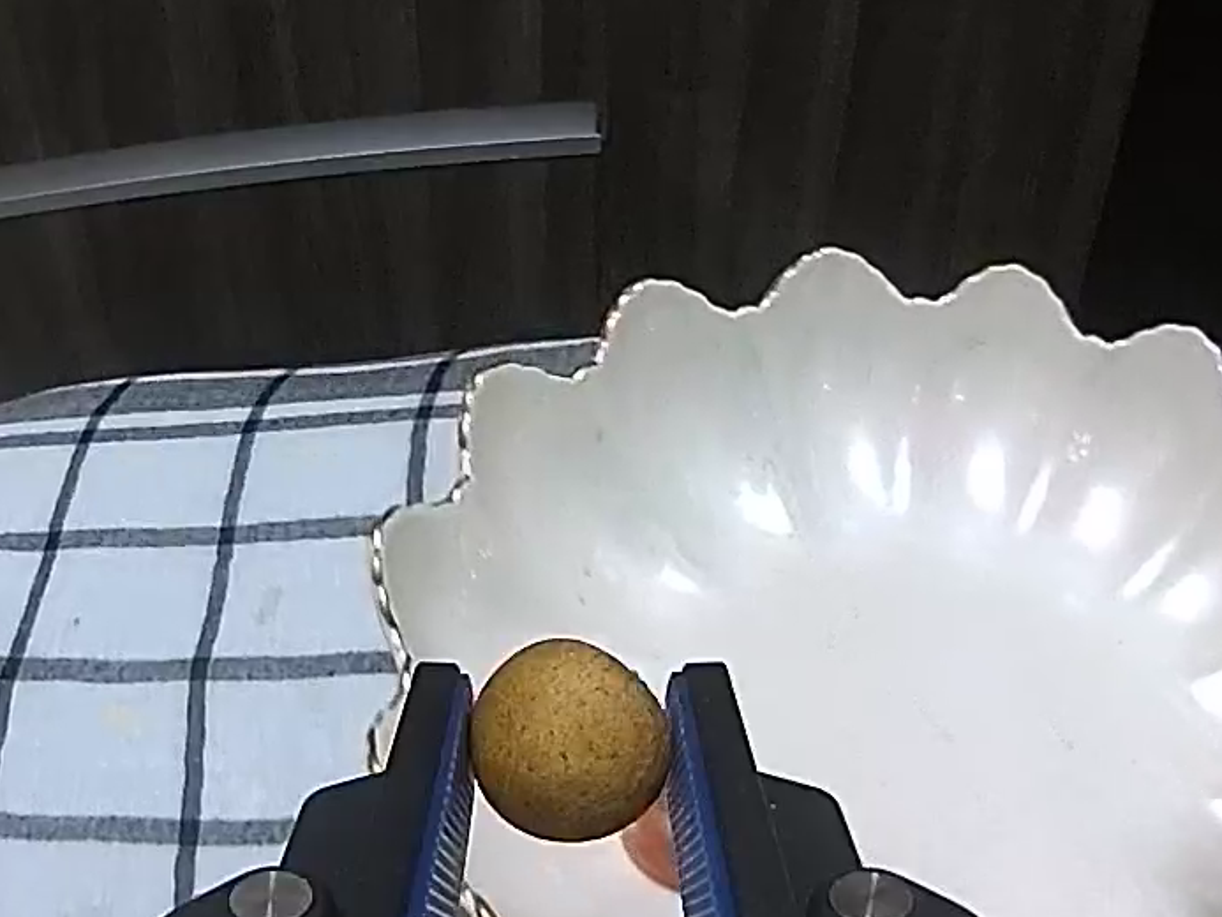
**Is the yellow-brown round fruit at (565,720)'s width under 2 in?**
Yep.

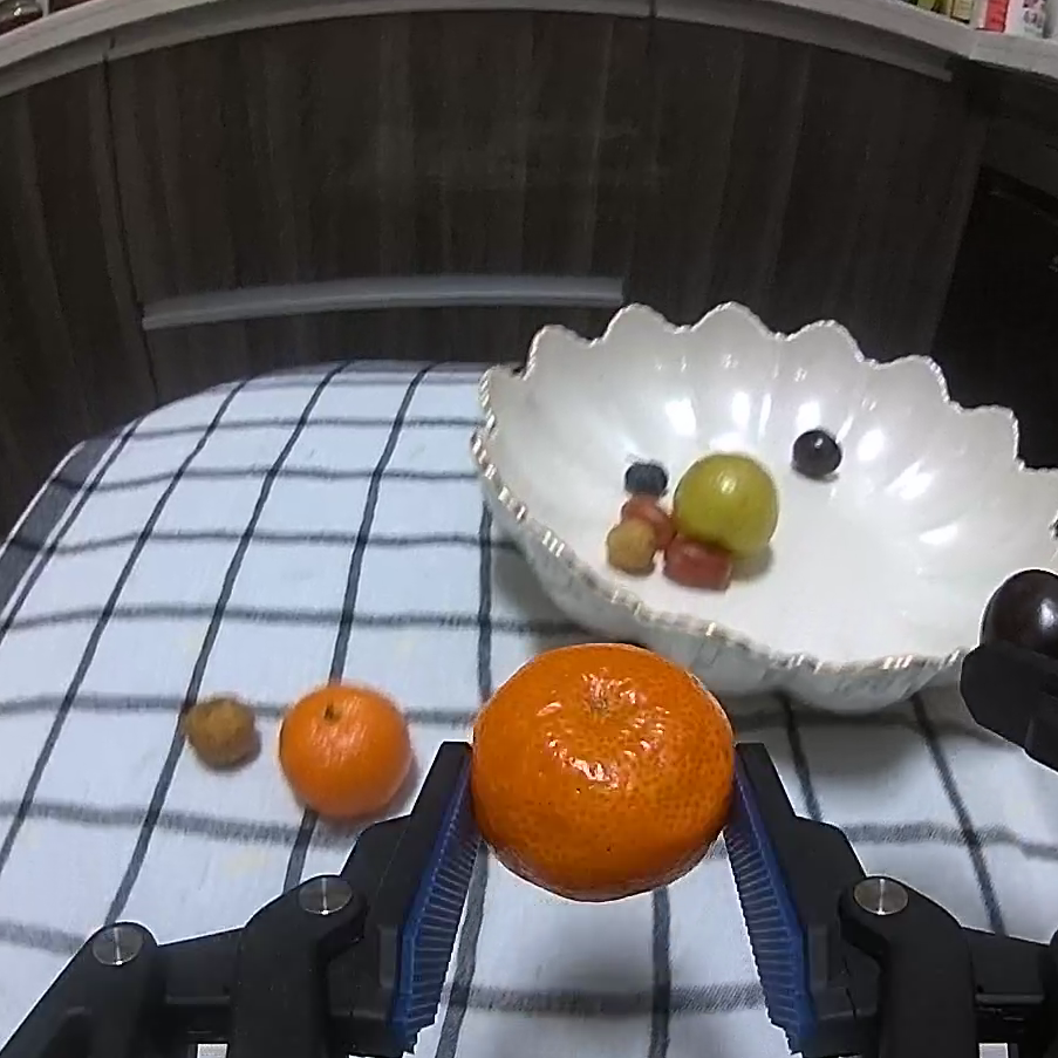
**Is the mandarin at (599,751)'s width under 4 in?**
Yep.

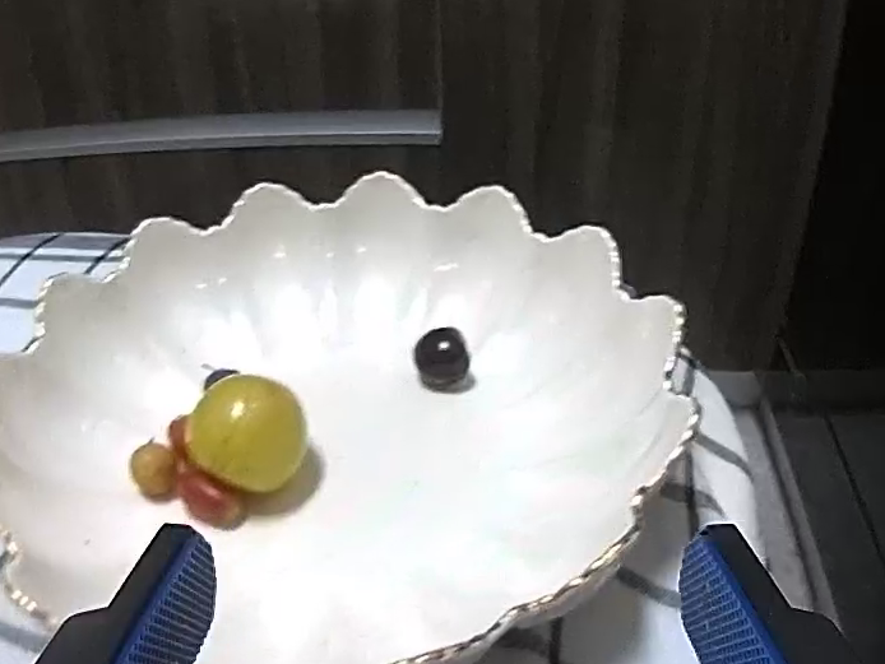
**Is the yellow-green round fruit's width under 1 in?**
Nope.

